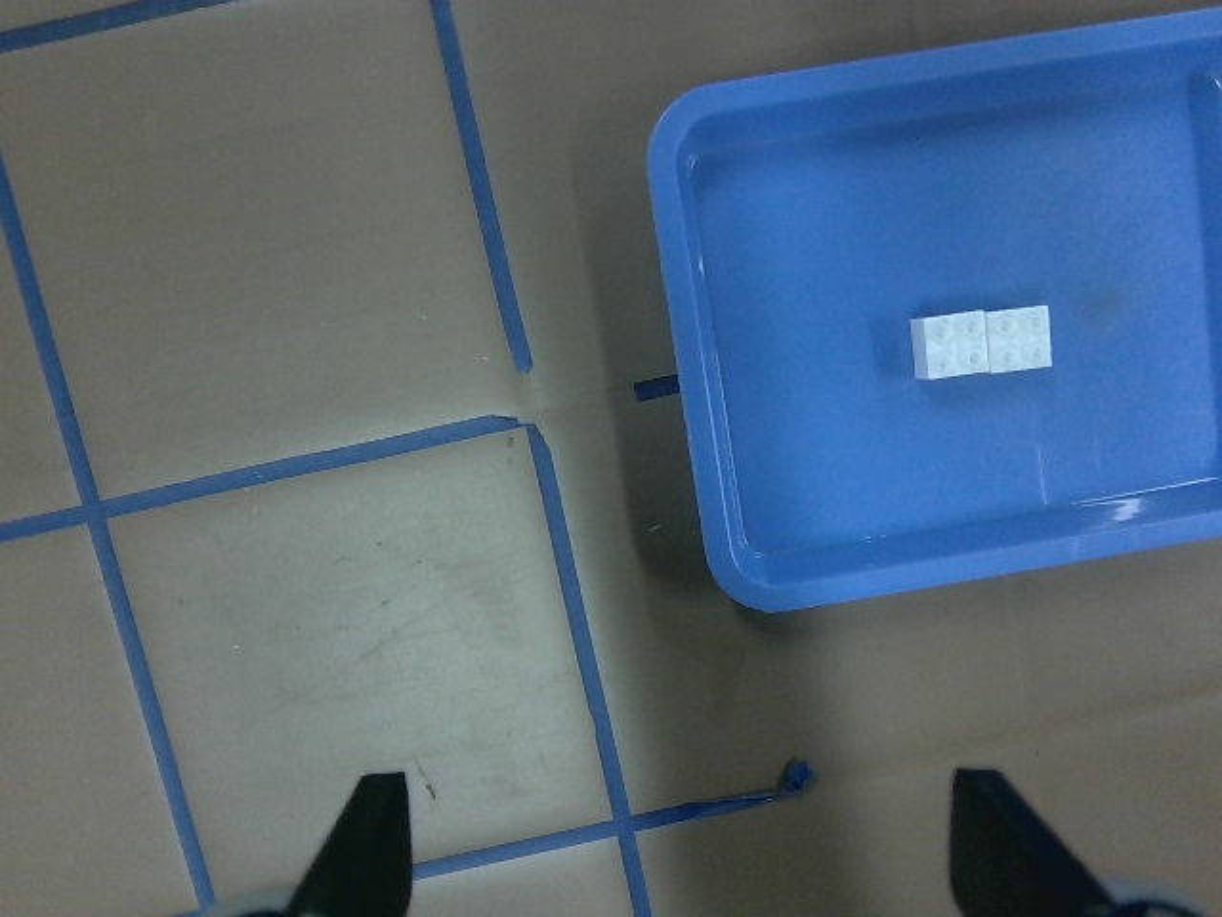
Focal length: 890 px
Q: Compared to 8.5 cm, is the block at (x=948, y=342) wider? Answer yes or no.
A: No.
